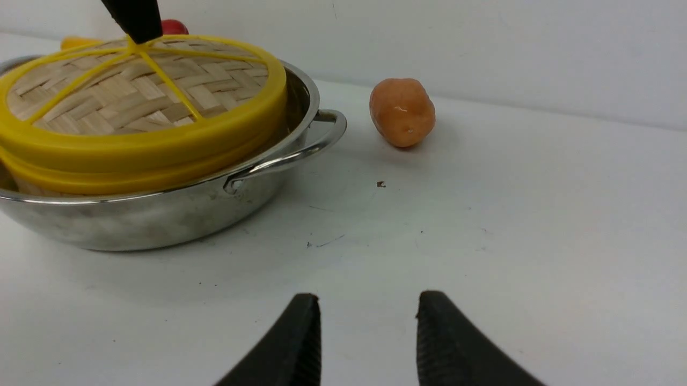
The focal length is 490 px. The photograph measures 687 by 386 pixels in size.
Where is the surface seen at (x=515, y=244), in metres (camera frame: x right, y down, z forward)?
(0.122, 0.030, 0.347)

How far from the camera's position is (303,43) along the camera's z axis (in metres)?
0.558

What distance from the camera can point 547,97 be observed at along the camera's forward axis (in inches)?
19.40

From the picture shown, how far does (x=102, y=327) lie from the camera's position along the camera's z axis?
292 millimetres

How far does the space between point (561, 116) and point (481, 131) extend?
91 millimetres

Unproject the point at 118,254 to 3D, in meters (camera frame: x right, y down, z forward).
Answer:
(-0.157, 0.037, 0.341)

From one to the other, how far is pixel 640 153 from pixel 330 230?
295mm

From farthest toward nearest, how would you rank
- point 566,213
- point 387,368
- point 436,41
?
point 436,41 > point 566,213 > point 387,368

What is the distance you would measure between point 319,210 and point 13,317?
0.688ft

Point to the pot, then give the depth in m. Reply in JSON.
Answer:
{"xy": [161, 215], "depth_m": 0.301}

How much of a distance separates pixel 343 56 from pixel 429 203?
24.5 cm

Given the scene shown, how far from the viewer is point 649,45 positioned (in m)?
0.430

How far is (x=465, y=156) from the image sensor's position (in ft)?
1.429

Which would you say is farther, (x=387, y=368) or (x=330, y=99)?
(x=330, y=99)

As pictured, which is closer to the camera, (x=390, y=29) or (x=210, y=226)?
(x=210, y=226)

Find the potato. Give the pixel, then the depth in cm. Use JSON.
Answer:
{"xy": [403, 111], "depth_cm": 41.1}

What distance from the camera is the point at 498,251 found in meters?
0.341

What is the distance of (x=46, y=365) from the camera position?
271mm

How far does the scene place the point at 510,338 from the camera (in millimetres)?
284
